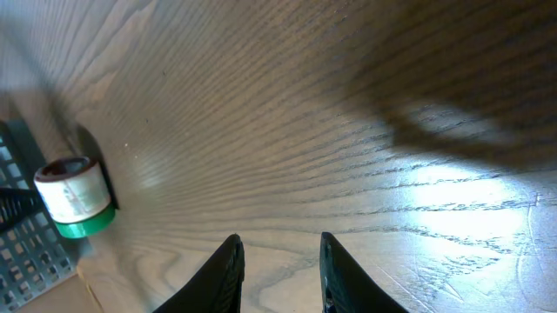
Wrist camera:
How far ahead along the tool axis is the green ribbed lid from the TCP? In mm, please. Number only.

212

In which lateral direction, left or right, does the green ribbed lid sit relative to the gripper?

left

